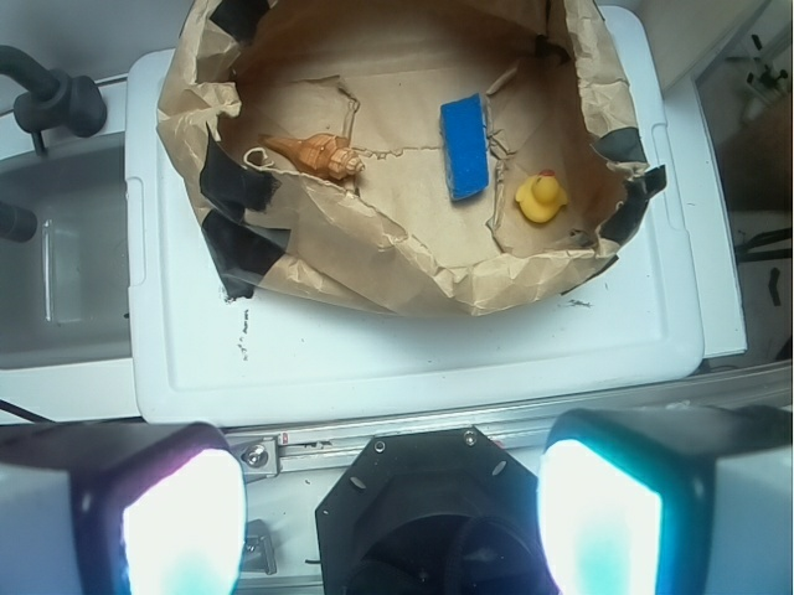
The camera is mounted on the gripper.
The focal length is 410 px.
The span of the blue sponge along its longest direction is 7 centimetres.
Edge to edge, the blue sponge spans 3 centimetres.
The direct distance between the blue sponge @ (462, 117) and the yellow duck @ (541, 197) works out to 8 centimetres.
